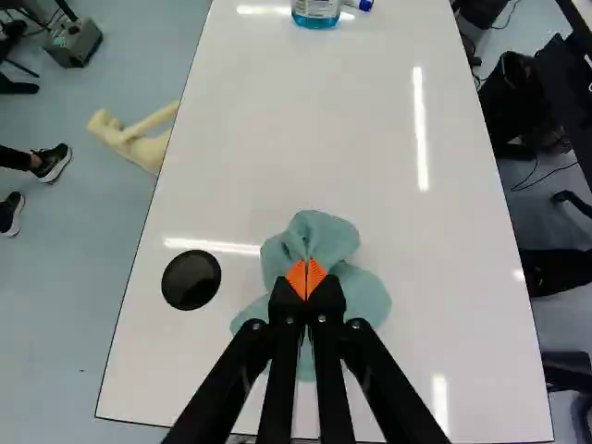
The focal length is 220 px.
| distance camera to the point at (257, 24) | 19.7 in |
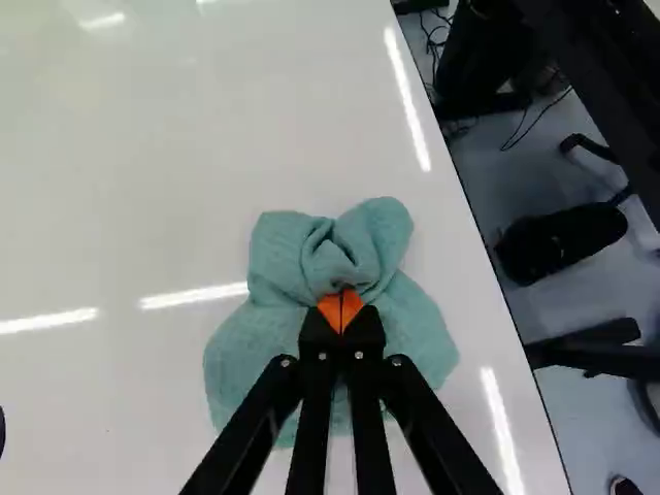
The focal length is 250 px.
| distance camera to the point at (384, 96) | 10.9 in |
